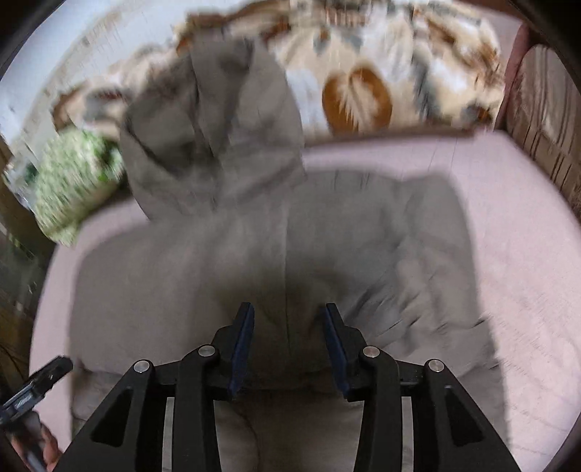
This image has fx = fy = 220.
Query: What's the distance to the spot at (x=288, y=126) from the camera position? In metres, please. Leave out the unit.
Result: 0.247
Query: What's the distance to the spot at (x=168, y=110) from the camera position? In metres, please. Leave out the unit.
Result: 0.240
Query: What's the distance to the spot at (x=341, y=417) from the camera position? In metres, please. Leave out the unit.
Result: 0.122
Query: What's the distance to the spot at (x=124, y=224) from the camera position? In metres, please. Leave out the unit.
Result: 0.386
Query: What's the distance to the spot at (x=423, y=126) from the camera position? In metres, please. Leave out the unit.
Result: 0.286
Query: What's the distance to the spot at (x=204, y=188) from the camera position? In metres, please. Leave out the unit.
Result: 0.305
